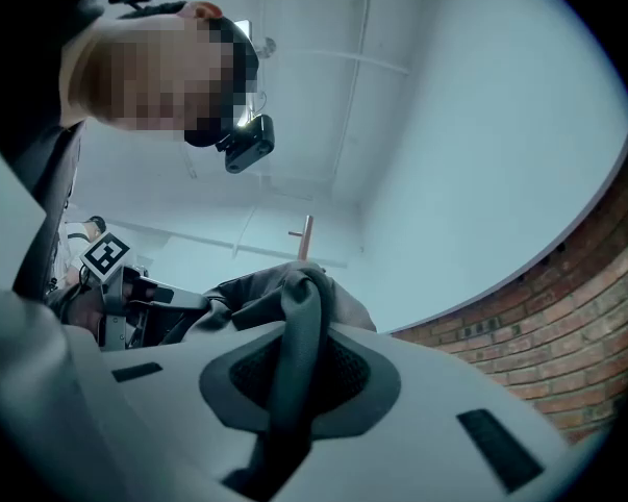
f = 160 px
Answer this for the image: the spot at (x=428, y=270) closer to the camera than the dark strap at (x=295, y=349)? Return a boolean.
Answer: False
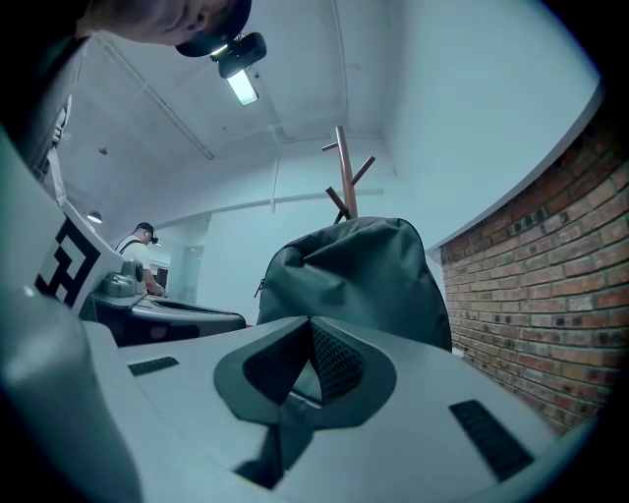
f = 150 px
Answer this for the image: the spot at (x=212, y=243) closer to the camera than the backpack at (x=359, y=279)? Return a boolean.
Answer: False
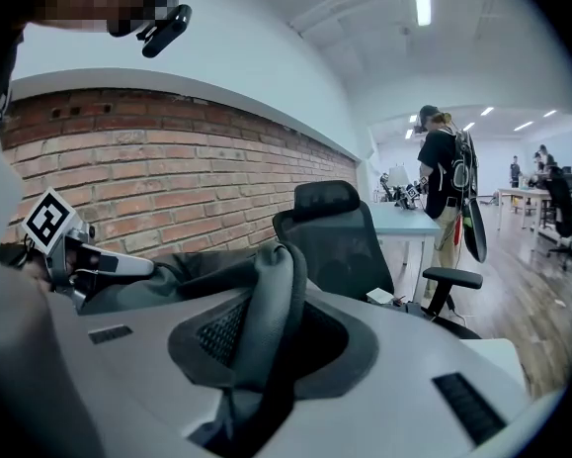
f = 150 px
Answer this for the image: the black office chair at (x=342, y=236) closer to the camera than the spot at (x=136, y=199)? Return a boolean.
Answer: False
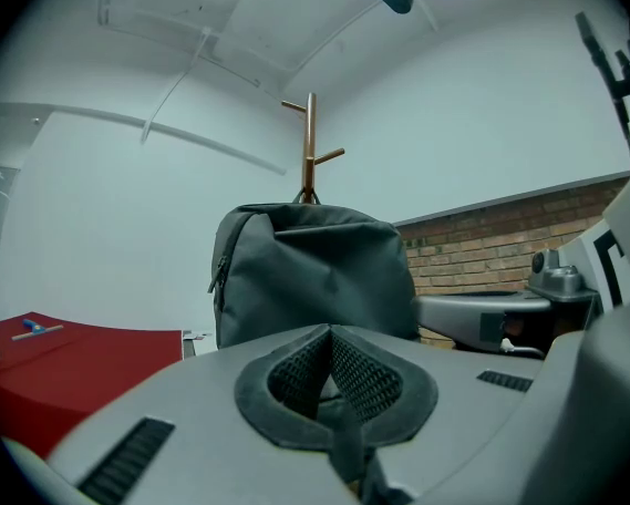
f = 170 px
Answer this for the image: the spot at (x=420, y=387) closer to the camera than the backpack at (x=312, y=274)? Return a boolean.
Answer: True
